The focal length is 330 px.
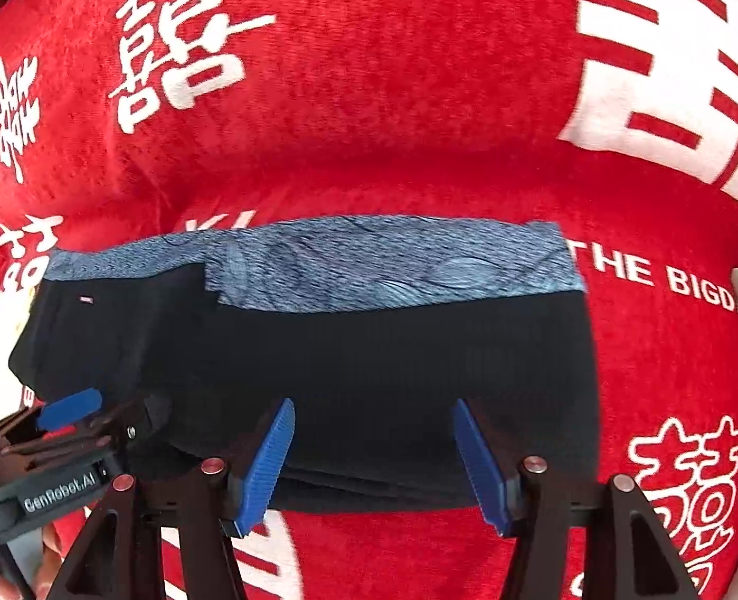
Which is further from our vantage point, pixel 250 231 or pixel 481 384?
pixel 250 231

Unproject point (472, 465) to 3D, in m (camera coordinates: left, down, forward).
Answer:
(-0.032, 0.051, 0.088)

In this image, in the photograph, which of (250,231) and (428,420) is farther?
(250,231)

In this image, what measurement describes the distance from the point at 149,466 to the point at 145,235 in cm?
27.9

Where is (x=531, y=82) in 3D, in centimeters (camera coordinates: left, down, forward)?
(-10.4, -14.2, 15.6)

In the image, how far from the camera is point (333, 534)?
163mm

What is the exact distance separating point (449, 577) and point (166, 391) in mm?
227

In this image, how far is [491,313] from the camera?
176 millimetres

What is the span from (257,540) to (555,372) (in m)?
0.217

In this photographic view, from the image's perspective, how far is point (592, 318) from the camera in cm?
20.1

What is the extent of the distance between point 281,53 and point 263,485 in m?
0.235

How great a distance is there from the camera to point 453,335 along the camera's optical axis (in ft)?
0.580

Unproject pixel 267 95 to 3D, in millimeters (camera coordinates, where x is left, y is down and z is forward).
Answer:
(74, -150, 196)

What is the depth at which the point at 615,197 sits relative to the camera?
0.220m

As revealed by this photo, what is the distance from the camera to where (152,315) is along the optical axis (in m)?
0.218

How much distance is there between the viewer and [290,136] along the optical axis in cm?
22.9

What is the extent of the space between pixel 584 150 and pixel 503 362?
180 mm

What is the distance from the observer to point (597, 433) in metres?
0.136

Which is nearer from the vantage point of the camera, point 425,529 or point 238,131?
point 425,529

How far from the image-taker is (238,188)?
29.0 centimetres

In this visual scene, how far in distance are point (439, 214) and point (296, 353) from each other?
0.511 ft
